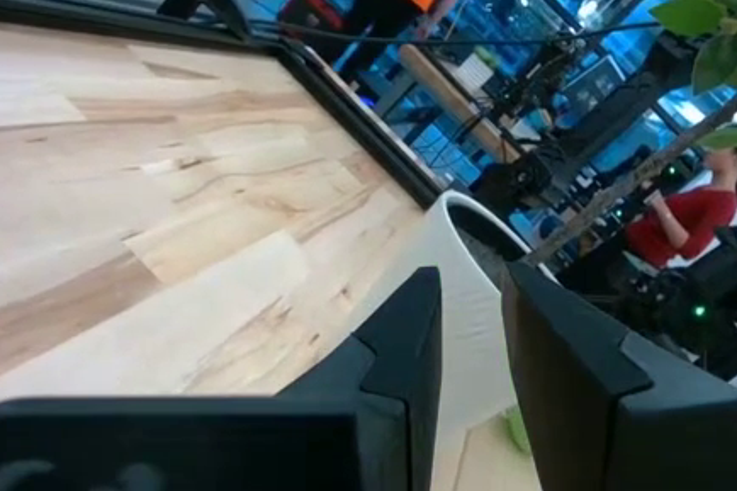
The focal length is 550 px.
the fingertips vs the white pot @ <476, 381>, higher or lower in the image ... Higher.
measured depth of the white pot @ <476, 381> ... 30 cm.
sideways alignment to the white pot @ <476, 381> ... 2 cm to the right.
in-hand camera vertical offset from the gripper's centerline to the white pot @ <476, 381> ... 14 cm down.
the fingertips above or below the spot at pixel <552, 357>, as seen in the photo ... Above.
